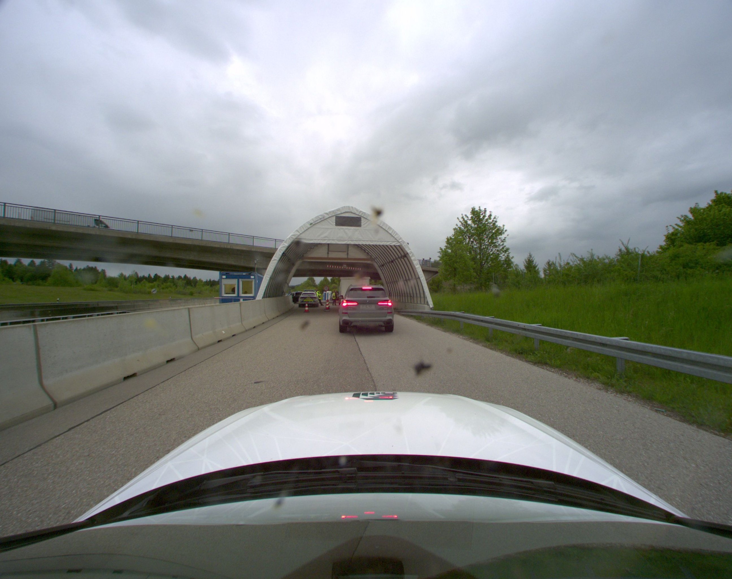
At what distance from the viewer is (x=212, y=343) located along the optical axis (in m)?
8.03

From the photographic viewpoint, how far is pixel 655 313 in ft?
21.8

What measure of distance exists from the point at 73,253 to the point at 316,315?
2892 cm

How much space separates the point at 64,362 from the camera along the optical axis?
4022mm

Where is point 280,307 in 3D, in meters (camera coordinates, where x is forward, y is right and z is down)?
(18.47, -6.16, 1.31)

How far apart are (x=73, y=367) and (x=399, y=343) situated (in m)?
6.42

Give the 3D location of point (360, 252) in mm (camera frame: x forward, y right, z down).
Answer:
(27121, -1080, -3439)

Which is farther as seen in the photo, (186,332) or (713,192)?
(713,192)

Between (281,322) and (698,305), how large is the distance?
13822 millimetres

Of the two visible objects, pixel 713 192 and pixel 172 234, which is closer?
pixel 713 192

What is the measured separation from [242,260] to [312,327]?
24.5 m

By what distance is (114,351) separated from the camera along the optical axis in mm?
4880

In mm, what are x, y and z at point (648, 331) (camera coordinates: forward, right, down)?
(6271, 6348, 987)

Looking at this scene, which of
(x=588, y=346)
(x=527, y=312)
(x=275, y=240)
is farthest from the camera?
(x=275, y=240)

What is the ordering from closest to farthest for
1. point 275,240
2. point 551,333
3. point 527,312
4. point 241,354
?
1. point 551,333
2. point 241,354
3. point 527,312
4. point 275,240

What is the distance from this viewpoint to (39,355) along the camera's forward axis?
370 cm

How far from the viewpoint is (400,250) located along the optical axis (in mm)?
19236

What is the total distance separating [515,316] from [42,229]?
33455 mm

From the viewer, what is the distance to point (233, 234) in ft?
97.3

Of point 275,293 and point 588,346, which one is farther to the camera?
point 275,293

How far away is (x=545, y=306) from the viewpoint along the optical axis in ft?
32.6

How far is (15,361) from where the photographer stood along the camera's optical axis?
343cm

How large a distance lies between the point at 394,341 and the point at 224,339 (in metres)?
5.47
